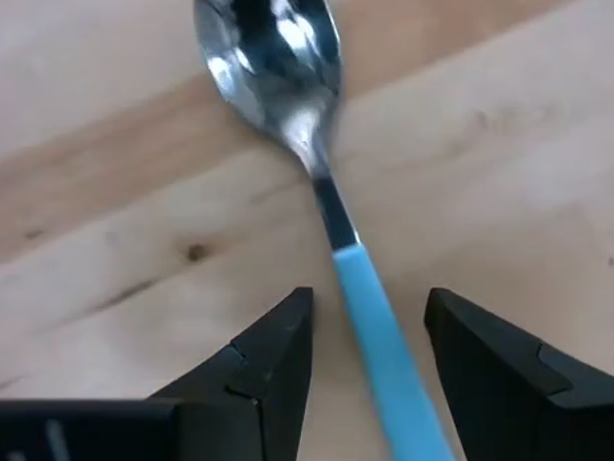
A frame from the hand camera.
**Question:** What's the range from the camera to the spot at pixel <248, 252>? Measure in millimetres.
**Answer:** around 91 millimetres

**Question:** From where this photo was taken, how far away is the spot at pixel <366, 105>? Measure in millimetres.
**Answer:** around 85 millimetres

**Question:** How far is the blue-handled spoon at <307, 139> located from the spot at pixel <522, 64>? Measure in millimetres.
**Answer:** around 44 millimetres

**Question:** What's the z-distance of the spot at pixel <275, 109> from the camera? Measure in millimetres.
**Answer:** around 84 millimetres

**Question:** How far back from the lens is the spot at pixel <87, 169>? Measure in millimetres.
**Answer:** around 91 millimetres

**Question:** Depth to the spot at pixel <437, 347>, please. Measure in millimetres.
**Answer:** around 97 millimetres

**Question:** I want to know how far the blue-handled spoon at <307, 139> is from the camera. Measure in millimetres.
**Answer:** around 84 millimetres

